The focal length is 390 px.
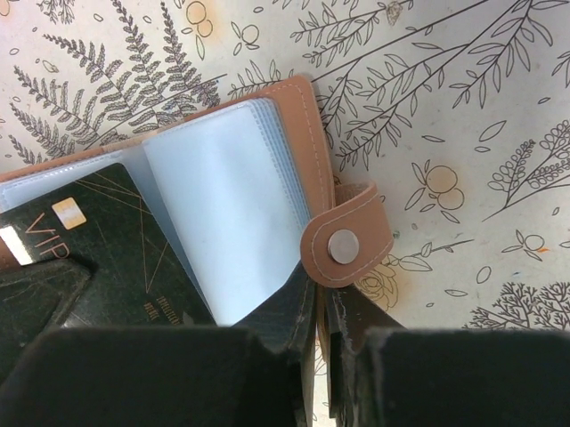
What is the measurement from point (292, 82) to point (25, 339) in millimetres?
143

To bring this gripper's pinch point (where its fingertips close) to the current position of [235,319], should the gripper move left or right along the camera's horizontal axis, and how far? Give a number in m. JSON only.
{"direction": "left", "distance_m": 0.035}

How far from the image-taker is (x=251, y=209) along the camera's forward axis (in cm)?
14.8

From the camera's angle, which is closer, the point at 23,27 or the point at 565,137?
the point at 565,137

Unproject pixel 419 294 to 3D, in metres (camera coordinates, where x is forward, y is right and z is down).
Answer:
(0.142, 0.052, 0.031)

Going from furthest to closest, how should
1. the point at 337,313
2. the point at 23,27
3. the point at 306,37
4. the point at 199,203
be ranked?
the point at 23,27, the point at 199,203, the point at 306,37, the point at 337,313

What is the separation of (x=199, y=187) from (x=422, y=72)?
8.9cm

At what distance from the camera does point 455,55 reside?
0.114 m

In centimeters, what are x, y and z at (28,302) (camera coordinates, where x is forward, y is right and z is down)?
(15.9, -9.9, 3.5)

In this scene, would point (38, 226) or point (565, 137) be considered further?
point (38, 226)

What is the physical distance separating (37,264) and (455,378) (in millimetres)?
170

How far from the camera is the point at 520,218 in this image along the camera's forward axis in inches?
4.67

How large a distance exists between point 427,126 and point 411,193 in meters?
0.024

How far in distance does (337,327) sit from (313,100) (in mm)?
84

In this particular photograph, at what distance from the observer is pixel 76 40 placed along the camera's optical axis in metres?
0.178

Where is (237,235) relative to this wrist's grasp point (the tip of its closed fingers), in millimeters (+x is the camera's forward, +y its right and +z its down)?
(4, -33, -11)

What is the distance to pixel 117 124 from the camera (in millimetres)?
183

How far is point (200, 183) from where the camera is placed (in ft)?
0.491

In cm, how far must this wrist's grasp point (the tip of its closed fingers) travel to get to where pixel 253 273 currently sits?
2.8

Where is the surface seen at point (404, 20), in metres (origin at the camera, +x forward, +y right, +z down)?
(0.117, 0.038, -0.060)

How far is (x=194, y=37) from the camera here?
0.498 feet

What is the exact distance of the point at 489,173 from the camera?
11.9 cm

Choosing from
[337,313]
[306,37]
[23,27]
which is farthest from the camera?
[23,27]

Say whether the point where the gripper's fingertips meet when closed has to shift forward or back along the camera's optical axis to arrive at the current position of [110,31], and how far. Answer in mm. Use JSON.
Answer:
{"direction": "forward", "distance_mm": 20}

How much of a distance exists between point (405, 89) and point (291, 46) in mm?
43

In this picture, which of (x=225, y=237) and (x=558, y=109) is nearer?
(x=558, y=109)

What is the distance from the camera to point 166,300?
0.557 ft
